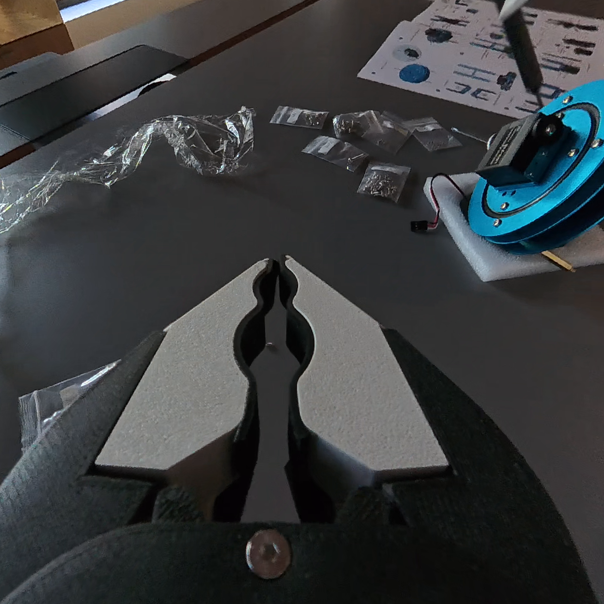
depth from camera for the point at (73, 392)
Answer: approx. 8.8 inches
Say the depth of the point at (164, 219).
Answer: approx. 12.6 inches
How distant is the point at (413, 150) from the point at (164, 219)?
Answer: approx. 10.6 inches
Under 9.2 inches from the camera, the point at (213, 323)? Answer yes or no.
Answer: yes
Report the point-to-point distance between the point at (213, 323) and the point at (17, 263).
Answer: approx. 10.9 inches
